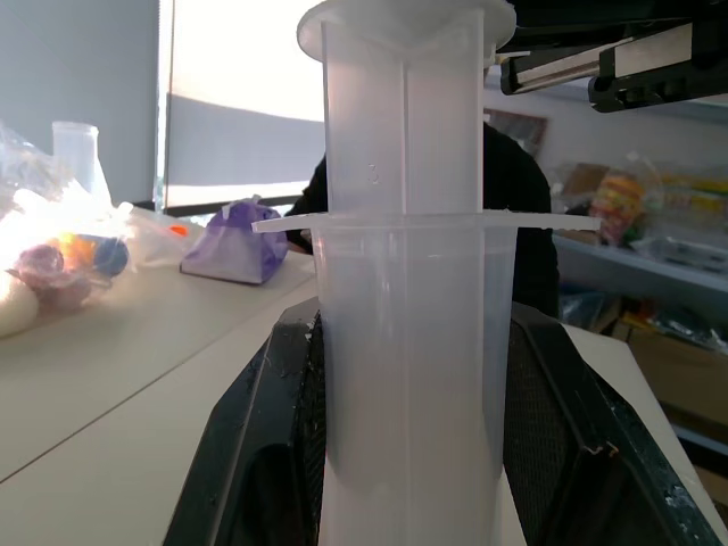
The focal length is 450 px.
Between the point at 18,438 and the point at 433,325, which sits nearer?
the point at 433,325

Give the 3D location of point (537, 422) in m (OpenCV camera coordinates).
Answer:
(0.026, 0.022, 0.067)

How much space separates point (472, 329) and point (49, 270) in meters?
0.394

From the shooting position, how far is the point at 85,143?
1.821 feet

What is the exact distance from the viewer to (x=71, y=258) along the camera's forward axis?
1.255ft

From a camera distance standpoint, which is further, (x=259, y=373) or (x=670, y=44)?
(x=670, y=44)

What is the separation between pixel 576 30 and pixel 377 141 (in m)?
0.054

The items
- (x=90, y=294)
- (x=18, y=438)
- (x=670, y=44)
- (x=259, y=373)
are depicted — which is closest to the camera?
(x=259, y=373)

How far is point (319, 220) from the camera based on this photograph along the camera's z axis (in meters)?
0.076

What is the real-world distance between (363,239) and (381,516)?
5.3 centimetres

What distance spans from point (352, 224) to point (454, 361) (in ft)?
0.095

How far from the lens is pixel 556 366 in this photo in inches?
2.65

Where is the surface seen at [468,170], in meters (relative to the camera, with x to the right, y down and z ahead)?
(0.018, -0.018, 0.076)

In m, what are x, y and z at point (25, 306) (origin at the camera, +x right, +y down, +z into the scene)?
(-0.266, 0.023, 0.349)

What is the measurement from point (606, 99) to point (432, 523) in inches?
4.40

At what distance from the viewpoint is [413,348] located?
7.6 centimetres

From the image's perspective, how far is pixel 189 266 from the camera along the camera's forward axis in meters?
0.521

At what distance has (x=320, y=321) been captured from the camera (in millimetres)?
85

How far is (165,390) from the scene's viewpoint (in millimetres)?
324

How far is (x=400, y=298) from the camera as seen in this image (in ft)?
0.246

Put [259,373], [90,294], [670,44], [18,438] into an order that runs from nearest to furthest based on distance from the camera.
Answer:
1. [259,373]
2. [670,44]
3. [18,438]
4. [90,294]
